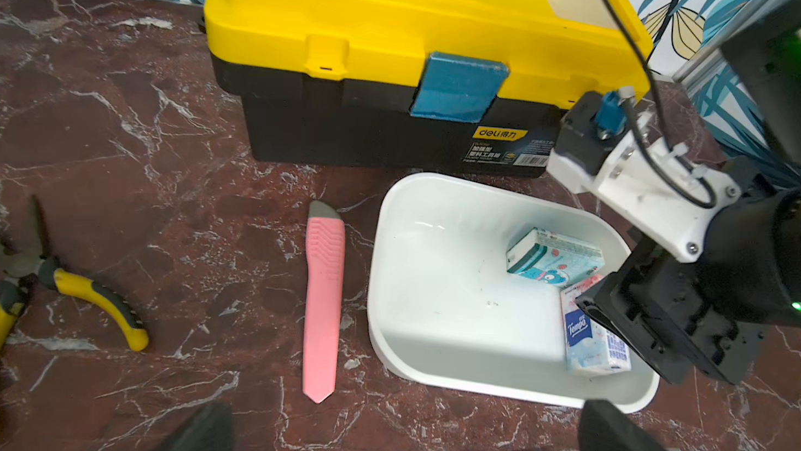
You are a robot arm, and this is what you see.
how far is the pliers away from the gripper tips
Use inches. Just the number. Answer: 12.6
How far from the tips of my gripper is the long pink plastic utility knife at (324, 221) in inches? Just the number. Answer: 10.0
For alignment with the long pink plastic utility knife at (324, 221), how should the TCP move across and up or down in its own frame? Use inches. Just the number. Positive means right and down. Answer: [-2.9, 2.9]
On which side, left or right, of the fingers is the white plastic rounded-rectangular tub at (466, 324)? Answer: right
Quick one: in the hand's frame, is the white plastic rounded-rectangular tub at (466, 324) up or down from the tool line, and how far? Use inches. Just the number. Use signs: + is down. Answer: 6.0
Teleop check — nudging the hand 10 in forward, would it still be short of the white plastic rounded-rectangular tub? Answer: Nope
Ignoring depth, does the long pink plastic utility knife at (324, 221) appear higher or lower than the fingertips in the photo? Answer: Higher
